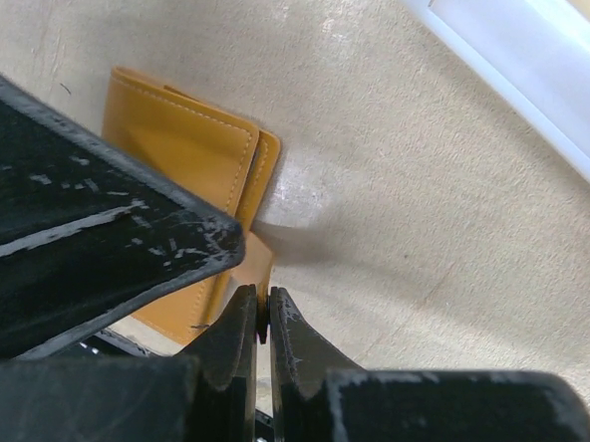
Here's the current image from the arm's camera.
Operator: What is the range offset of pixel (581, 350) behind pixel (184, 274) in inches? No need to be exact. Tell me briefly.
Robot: Estimated 2 inches.
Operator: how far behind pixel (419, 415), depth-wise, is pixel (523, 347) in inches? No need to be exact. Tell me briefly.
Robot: 5 inches farther.
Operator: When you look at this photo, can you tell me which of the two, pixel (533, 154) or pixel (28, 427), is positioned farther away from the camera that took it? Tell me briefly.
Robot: That would be pixel (533, 154).
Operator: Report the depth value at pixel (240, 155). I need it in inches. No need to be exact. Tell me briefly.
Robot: The depth is 7 inches.
